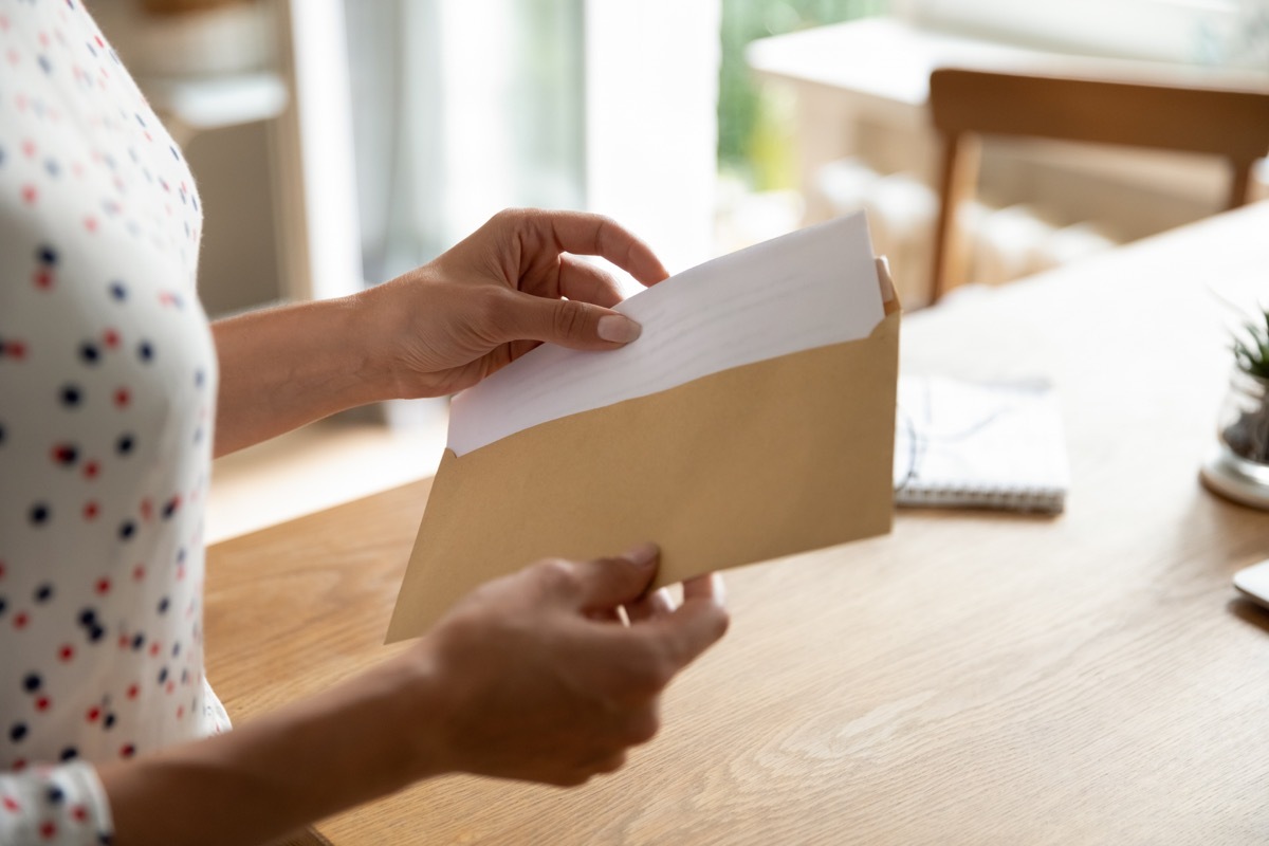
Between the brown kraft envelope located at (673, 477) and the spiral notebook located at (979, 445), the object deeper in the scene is the spiral notebook.
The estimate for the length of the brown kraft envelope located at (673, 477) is 21.2 cm.
